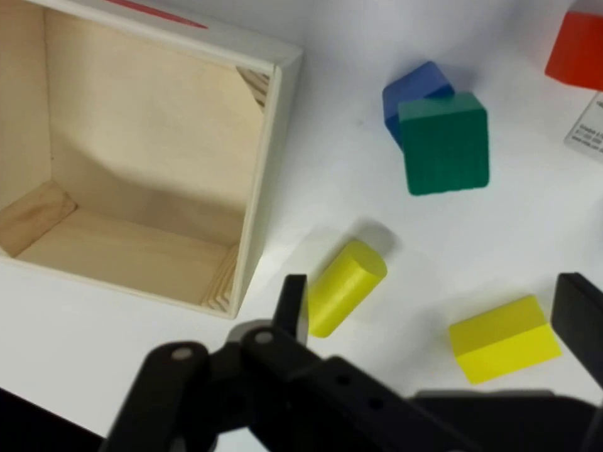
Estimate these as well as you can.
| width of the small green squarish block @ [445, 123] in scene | 1.1 inches |
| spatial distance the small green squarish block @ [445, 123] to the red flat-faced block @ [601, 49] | 3.6 inches |
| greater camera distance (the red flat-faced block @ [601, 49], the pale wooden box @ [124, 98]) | the pale wooden box |
